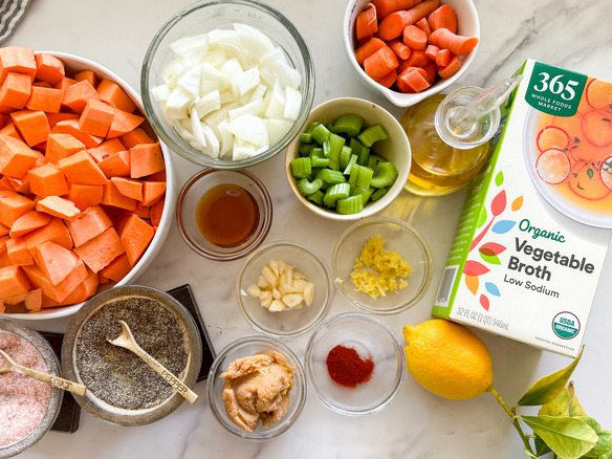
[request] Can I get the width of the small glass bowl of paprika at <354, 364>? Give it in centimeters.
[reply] about 8 centimeters
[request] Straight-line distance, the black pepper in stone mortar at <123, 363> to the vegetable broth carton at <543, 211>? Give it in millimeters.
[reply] about 314 millimeters
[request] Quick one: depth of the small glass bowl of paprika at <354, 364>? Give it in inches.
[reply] about 20 inches
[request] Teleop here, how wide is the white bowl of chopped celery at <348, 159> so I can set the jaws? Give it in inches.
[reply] about 4 inches
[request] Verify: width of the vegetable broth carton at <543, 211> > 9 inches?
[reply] no
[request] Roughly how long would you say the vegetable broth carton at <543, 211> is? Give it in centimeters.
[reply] about 19 centimeters
